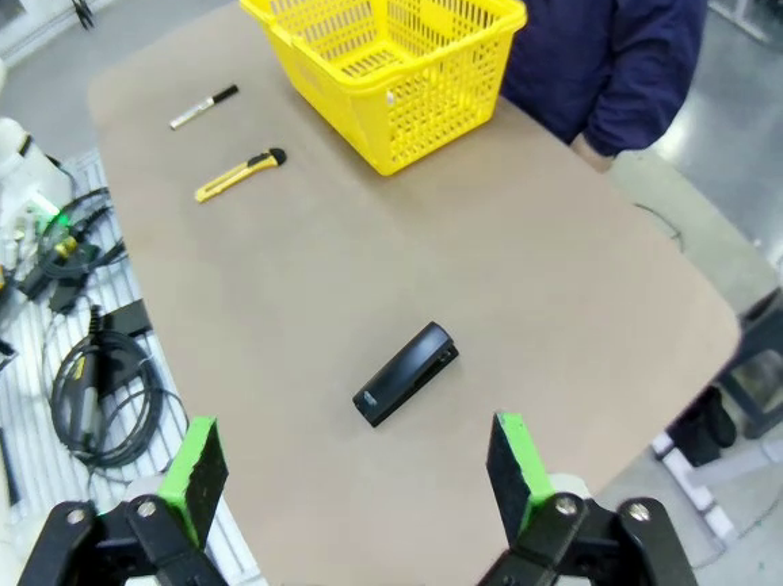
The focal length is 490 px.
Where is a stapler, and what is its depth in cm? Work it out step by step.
Position in the image: (407, 372)
Endpoints: (362, 413), (449, 334)
Apparent span = sqrt((449 - 362)^2 + (413 - 334)^2) = 118 px
Real span: about 11.3 cm
Depth = focal length * real span / apparent span = 490 * 11.3 / 118 = 46.9 cm
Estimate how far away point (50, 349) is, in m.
0.786
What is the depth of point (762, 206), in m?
1.484
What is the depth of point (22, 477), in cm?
66.2
